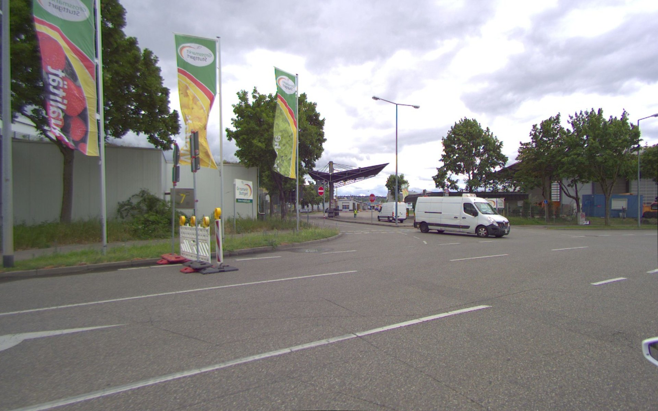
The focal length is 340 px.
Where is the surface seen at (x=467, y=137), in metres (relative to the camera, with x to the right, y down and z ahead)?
(19.09, -9.50, 47.25)

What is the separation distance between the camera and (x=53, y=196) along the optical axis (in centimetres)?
1602

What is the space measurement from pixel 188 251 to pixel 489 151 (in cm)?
4203

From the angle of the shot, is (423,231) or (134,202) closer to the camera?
(134,202)

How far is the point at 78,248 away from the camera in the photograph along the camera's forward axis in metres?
10.5

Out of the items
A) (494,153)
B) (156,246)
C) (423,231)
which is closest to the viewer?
(156,246)

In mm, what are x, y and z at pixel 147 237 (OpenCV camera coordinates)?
(-7829, 1213, 14341)

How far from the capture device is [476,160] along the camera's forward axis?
42.7 m

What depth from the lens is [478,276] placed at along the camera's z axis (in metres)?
7.23

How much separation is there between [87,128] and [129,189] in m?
7.73

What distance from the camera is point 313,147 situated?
76.8ft

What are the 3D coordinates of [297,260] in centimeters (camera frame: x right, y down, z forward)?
(-97, 141, 955)

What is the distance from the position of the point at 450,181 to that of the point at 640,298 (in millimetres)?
41418

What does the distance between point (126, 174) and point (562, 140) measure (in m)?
43.6

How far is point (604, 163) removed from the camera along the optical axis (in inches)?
1564

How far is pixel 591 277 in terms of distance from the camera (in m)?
7.30

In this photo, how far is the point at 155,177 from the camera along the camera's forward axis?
17730 mm

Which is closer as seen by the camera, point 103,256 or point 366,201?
point 103,256

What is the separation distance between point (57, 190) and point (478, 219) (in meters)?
22.1

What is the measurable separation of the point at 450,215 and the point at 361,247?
11073 mm

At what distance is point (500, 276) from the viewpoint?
7.29 meters

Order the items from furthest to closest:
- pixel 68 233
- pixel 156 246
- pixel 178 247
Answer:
pixel 68 233 > pixel 156 246 > pixel 178 247

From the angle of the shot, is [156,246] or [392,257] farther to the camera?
[156,246]
